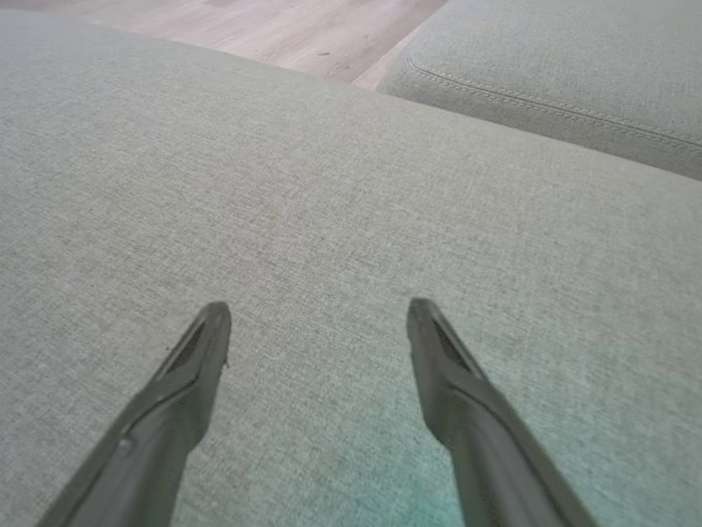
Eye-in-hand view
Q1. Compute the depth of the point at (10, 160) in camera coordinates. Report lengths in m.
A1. approximately 0.197 m

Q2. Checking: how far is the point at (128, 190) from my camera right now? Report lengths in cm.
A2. approximately 18.6 cm

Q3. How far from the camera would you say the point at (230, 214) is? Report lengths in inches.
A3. approximately 7.1 in

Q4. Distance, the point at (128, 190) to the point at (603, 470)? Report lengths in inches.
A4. approximately 7.8 in

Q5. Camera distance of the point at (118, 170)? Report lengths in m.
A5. approximately 0.196 m

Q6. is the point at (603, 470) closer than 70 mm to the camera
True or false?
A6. false

